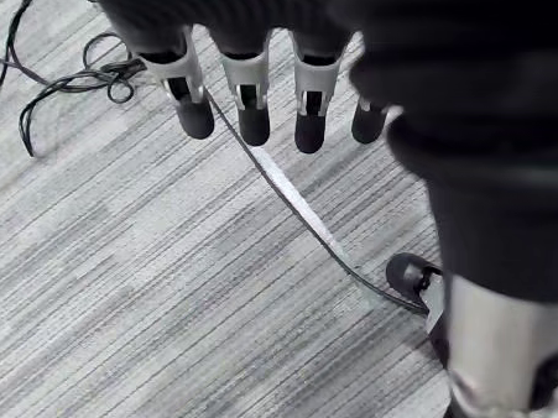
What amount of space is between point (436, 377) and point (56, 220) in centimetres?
62.5

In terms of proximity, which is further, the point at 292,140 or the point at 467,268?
the point at 292,140

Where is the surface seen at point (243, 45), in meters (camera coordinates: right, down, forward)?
(-0.008, -0.038, 0.088)

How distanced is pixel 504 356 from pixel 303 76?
0.363 feet

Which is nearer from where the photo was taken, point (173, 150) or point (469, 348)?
point (469, 348)

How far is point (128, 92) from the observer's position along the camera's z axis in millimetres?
656

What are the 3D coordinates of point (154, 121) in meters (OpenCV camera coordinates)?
(-0.206, -0.146, 0.637)

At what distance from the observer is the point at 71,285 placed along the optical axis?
61.6 cm

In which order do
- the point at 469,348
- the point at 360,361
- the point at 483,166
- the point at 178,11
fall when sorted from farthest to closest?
the point at 360,361, the point at 469,348, the point at 178,11, the point at 483,166

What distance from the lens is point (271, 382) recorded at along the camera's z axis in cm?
52.8

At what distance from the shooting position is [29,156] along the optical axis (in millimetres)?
673

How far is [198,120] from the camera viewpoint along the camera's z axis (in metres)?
0.182

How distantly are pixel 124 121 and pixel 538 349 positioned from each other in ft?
2.228

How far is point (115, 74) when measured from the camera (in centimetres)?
66.4

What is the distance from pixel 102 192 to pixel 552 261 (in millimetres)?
663

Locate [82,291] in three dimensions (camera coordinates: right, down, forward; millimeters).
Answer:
(-305, 128, 610)

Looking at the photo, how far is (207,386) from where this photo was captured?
1.792ft

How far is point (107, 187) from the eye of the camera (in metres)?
0.633

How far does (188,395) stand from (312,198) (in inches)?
13.10

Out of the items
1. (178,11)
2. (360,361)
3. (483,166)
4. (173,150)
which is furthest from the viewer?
(173,150)

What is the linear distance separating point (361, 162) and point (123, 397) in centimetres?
49.1

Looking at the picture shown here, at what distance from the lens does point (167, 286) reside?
582 millimetres
